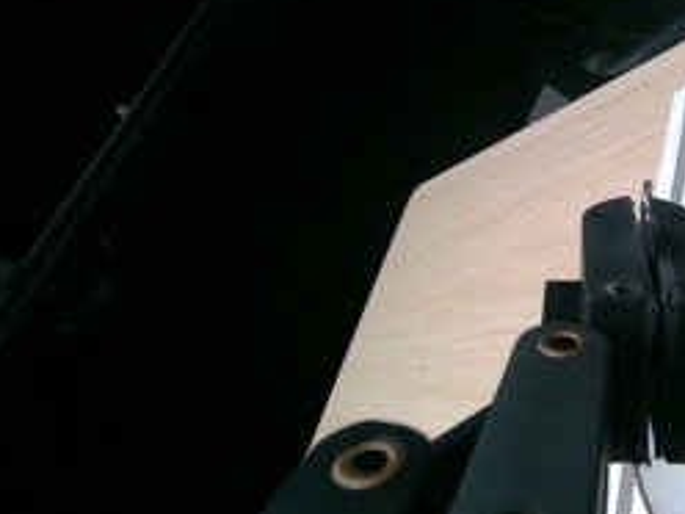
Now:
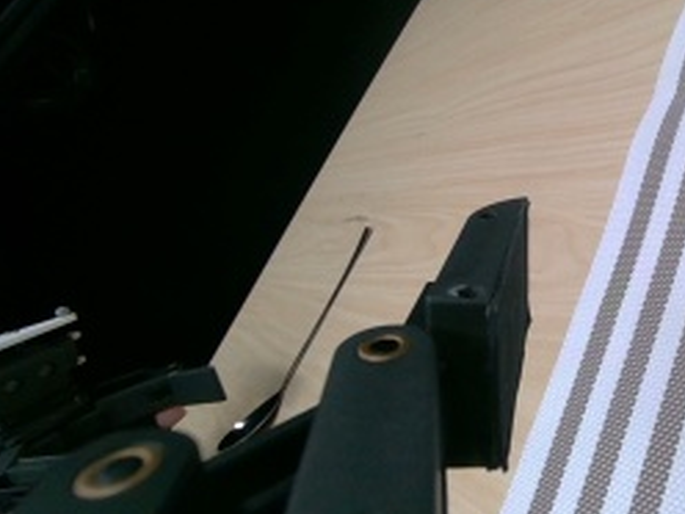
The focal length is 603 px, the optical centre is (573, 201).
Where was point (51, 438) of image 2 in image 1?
out of view
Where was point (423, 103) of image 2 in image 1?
[422, 330]
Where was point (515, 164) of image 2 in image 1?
hidden
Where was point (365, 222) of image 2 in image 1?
hidden
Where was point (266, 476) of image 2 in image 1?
on the gripper
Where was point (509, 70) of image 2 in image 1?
[495, 314]
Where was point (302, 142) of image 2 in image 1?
[310, 315]
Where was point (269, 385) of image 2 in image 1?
out of view
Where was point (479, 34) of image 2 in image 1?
[464, 262]
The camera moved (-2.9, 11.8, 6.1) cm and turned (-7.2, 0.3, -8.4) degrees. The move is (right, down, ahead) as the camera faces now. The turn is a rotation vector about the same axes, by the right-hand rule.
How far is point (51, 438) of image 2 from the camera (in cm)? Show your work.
In image 1: out of view, so can't triangulate
Estimated depth ≈ 35.5 cm
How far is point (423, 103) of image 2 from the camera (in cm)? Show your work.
In image 1: (422, 330)
Lens distortion: small
Without the rotation = (422, 330) rotated by (7.2, -0.3, 8.4) degrees = (410, 230)
Disparity in y = 230 - 103 = 127 px
Pixels from centre = 230 - 201 = 29 px
Depth = (focal length * move down - pixels from centre * move ahead) / disparity = (603 * 11.8 - 29 * 6.1) / 127 = (7115.4 - 176.9) / 127 = 6938.5 / 127 = 54.6 cm
